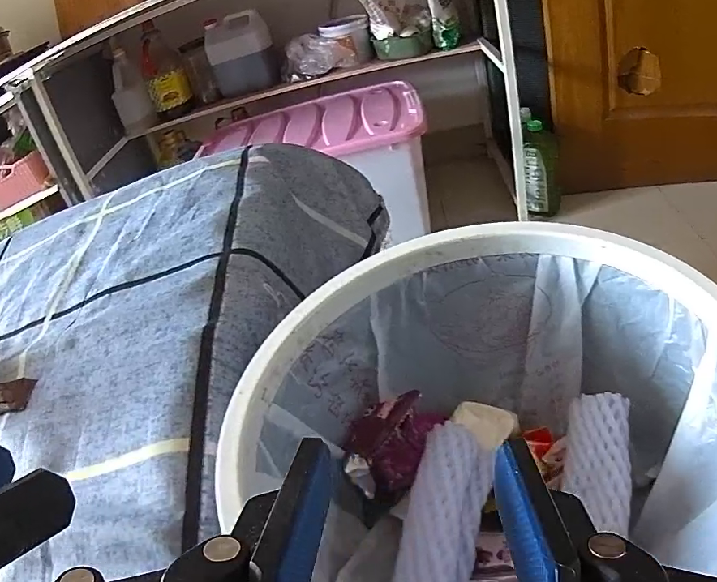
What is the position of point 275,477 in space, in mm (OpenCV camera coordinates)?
(-39, 83, 211)

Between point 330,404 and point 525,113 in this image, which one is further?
point 525,113

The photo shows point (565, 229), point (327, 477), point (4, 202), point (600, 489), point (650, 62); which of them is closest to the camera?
point (327, 477)

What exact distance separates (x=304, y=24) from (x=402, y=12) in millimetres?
302

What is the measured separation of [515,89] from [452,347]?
80.4cm

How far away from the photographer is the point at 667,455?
8.32 inches

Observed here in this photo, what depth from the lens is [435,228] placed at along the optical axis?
1.210 metres

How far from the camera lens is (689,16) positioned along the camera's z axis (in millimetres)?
857

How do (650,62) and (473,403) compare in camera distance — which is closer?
(473,403)

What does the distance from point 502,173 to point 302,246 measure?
3.223 ft

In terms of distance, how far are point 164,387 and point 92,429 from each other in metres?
0.051

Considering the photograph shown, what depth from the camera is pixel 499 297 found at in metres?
0.285

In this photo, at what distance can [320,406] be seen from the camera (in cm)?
26.3

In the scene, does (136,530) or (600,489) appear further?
(600,489)

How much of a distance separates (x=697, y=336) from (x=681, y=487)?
77mm

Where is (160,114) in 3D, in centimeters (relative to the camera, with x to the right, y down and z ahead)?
(-55.8, -49.5, 125.9)

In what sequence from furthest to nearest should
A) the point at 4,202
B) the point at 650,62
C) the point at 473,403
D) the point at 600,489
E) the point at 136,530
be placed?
the point at 4,202 → the point at 650,62 → the point at 473,403 → the point at 600,489 → the point at 136,530

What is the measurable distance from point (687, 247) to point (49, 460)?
1.186 metres

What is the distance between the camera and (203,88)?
1.240 m

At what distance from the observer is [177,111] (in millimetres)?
1252

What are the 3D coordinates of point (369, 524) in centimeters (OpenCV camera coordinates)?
(0.4, 13.2, 26.2)

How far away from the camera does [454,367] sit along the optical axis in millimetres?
305

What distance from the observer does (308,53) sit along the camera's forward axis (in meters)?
1.146
